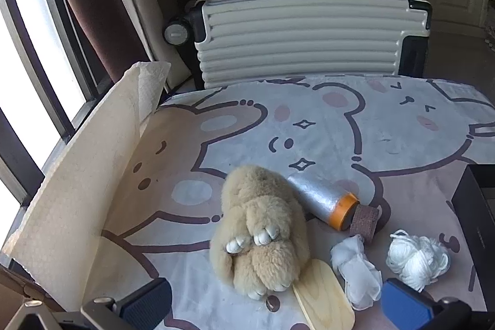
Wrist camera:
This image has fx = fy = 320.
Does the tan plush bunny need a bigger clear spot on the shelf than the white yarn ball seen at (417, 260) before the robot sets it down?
Yes.
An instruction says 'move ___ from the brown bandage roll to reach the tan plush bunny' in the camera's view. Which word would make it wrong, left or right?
Right.
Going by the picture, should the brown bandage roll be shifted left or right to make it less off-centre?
Left.
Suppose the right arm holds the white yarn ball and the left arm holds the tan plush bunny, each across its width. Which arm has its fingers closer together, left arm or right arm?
Right arm.
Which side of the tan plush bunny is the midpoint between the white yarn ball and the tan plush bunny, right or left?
Right.
